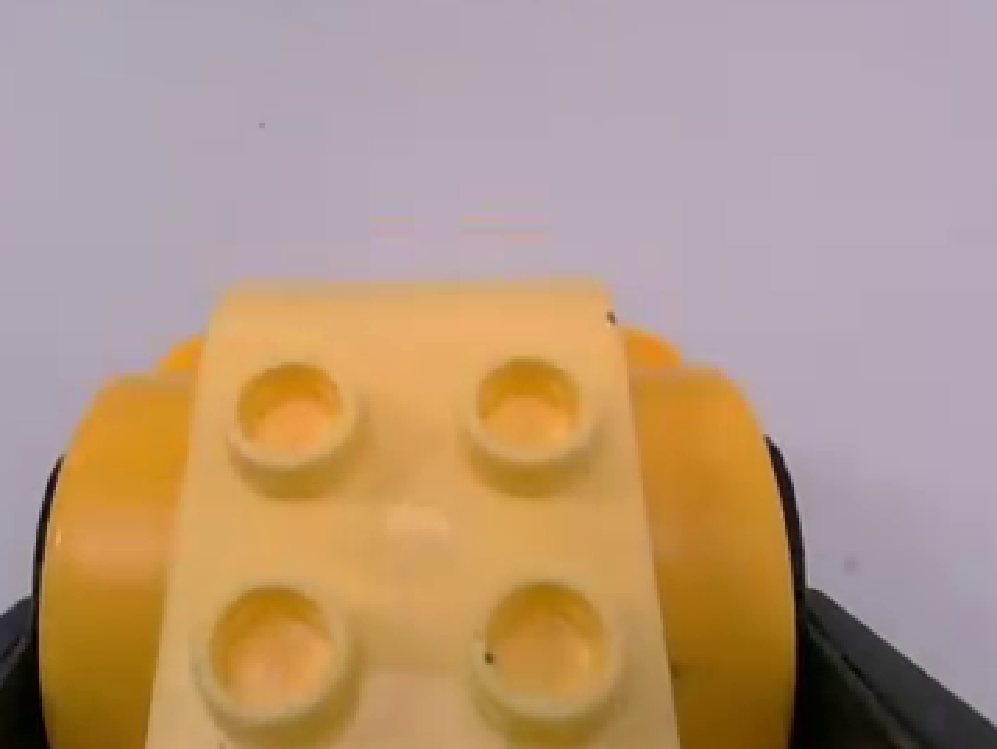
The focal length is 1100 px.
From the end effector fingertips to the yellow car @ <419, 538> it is 29 millimeters.
